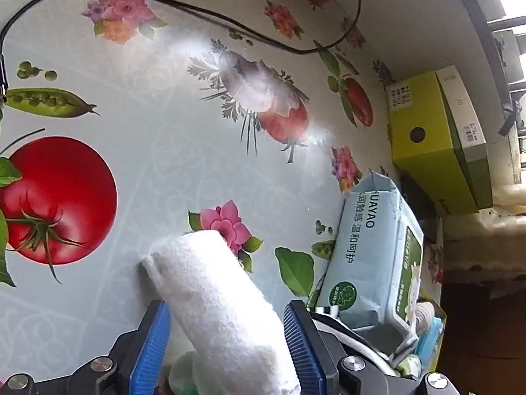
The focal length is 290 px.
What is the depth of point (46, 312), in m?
0.127
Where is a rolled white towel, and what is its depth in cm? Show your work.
Pixel: (222, 318)
Endpoints: (190, 341), (264, 299)
Apparent size = sqrt((264 - 190)^2 + (341 - 299)^2) = 85 px
Real size ≈ 4.3 cm
Distance = focal length * real size / apparent size = 290 * 4.3 / 85 = 14.7 cm
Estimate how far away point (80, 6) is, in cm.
13.4
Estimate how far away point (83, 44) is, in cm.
13.8
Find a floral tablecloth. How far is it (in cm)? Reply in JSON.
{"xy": [150, 142], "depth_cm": 16.5}
